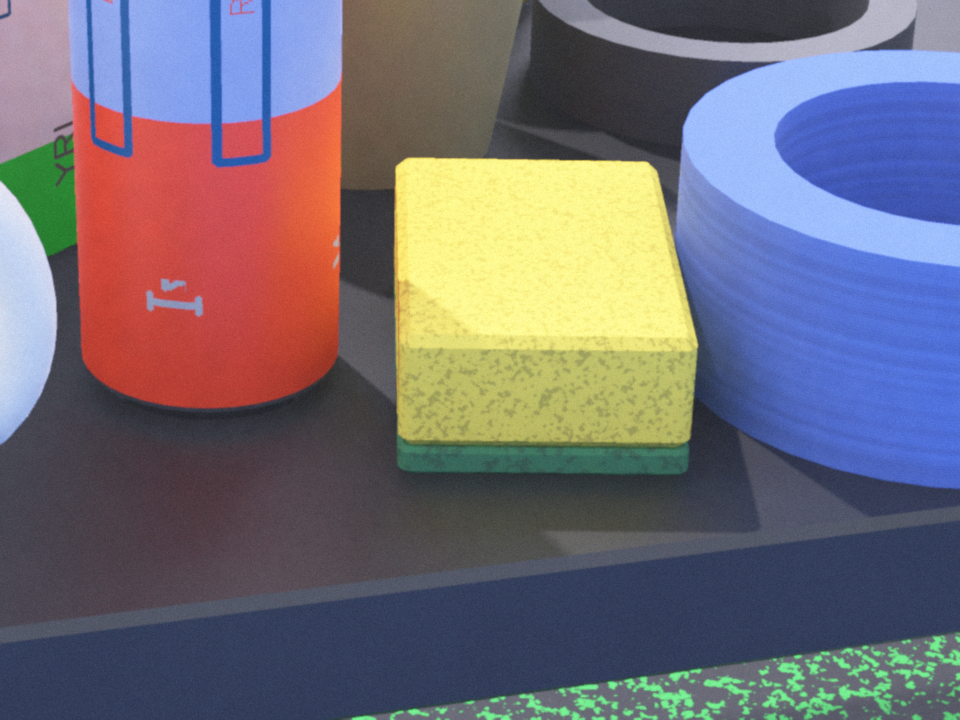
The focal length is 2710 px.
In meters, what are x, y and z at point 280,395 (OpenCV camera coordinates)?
(-0.040, 0.007, 0.545)

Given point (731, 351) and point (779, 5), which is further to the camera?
point (779, 5)

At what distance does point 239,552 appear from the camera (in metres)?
0.50

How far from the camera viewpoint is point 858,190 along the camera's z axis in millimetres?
603

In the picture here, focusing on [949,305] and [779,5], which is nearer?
[949,305]

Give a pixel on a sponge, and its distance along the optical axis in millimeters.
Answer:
[539,320], 524 millimeters

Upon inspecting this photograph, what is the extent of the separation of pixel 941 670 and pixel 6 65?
1.17 meters

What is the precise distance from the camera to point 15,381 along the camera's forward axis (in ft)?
1.56

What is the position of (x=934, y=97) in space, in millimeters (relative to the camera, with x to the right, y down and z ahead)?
(100, -58, 595)

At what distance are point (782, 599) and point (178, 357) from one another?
0.418 feet

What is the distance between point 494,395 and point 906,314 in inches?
3.16

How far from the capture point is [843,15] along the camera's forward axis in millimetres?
731

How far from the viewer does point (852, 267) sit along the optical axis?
0.52 m

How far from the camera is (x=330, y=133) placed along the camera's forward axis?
0.53 meters

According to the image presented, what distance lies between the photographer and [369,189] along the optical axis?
64.9cm

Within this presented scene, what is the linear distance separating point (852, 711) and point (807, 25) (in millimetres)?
931

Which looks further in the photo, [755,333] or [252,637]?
[755,333]

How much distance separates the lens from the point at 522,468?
1.736ft
